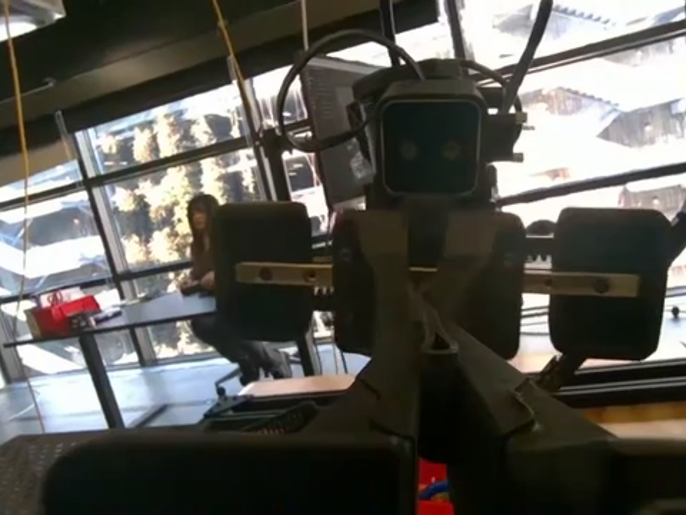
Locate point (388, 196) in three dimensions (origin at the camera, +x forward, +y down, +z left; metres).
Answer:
(0.206, -0.027, -0.020)

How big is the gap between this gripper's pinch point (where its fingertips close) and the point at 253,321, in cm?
11.3

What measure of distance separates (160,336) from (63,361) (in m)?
0.810

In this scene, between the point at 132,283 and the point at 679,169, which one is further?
the point at 132,283

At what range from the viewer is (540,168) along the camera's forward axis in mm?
3032

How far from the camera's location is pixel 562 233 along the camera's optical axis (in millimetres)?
177

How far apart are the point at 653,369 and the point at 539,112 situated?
9.186 feet

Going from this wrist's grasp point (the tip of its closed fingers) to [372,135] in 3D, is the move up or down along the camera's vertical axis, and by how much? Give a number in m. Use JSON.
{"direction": "up", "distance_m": 0.073}

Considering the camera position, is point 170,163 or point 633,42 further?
point 170,163

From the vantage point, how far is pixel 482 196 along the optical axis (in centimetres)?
20.3

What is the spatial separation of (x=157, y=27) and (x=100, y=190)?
134.4 cm

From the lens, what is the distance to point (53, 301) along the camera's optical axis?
2.611 metres

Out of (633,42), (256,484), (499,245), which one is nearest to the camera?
(256,484)

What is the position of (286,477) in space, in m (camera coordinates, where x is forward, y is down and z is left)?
(0.036, 0.017, 0.004)

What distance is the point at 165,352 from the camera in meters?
3.677

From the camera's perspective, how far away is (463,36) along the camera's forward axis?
9.521ft

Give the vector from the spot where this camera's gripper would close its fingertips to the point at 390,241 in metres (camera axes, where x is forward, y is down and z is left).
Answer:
(0.071, -0.027, 0.000)

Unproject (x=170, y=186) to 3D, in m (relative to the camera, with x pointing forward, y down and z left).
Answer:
(3.634, -0.537, 1.299)

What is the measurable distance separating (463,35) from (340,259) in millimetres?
3155

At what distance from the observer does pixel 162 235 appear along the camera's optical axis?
371.6cm

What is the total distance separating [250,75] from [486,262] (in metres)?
3.422

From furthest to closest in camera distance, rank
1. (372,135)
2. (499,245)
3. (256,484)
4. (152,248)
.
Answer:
(152,248) > (372,135) > (499,245) > (256,484)

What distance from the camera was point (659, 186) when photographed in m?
2.865

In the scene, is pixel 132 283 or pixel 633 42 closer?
pixel 633 42

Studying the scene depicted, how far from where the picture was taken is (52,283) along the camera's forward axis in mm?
4027

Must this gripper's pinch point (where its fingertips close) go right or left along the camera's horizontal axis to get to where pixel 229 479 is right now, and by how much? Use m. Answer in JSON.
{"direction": "left", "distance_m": 0.028}

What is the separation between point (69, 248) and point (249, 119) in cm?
190.2
